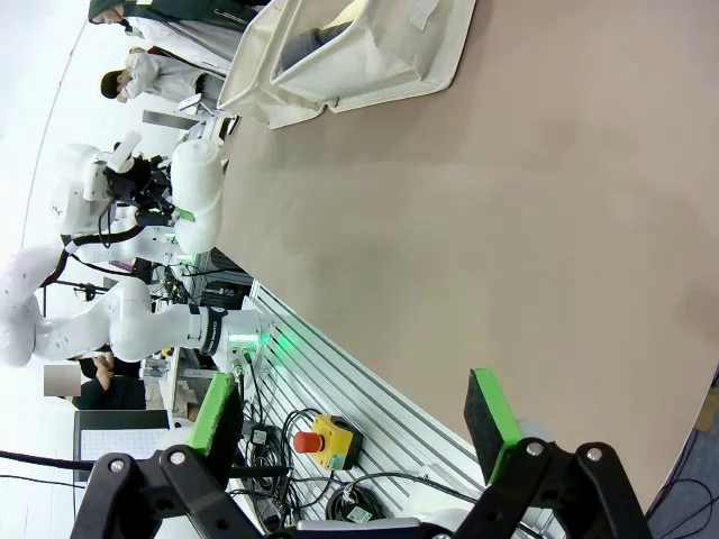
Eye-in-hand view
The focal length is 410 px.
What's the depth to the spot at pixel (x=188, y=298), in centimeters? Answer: 197.1 centimeters
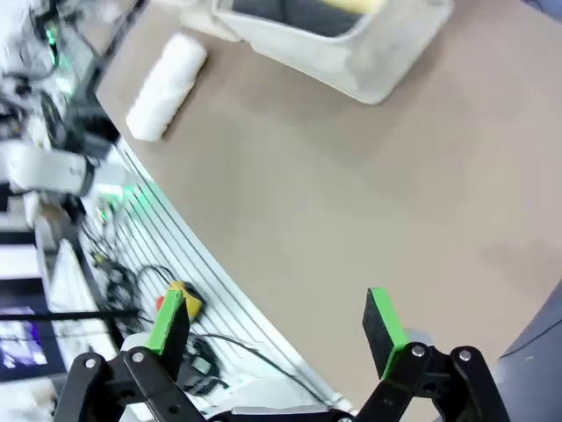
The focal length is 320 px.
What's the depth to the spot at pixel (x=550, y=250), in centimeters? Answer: 25.9 centimeters
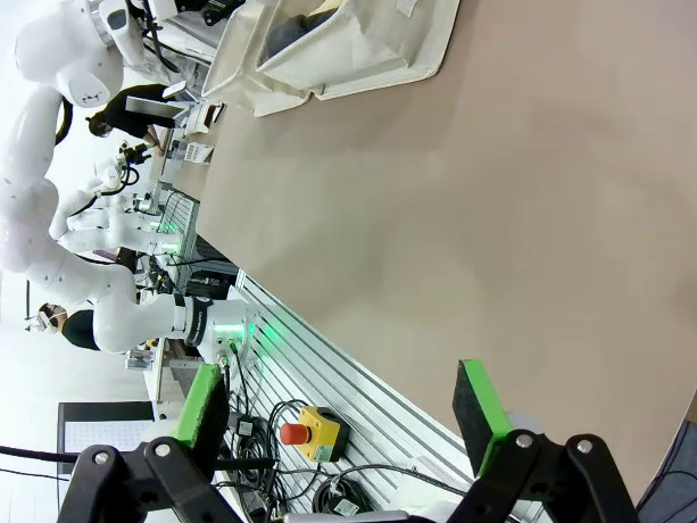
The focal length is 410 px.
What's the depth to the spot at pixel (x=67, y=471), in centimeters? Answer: 91.6 centimeters
